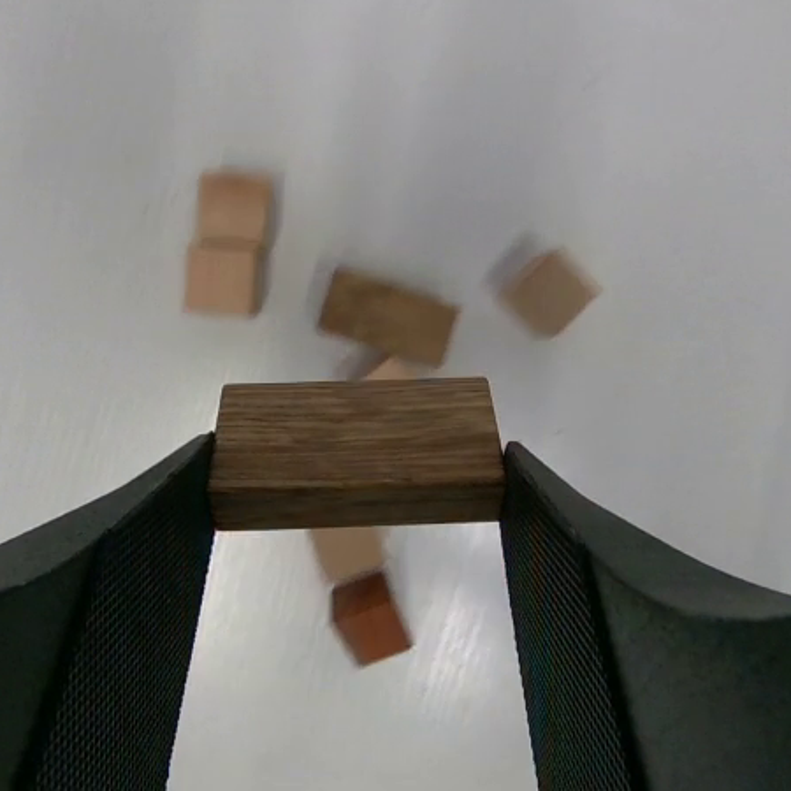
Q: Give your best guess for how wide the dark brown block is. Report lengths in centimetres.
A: Maybe 3.2 centimeters.
